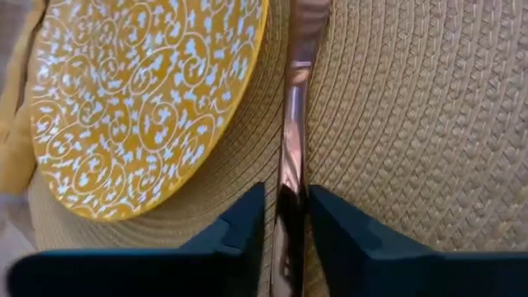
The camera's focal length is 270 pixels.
Check the distance from my fingertips to the plate near <141, 91>. Measure in cm. Format: JSON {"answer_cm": 11.4}
Side offset from my fingertips to the placemat near <396, 124>, in cm? Format: JSON Count right as positive. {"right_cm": 3.8}
What horizontal-and-vertical displacement aligns the gripper with the copper-coloured knife near <294, 140>, in cm? Format: JSON Positive means right and up. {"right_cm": 0.2, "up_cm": 2.2}
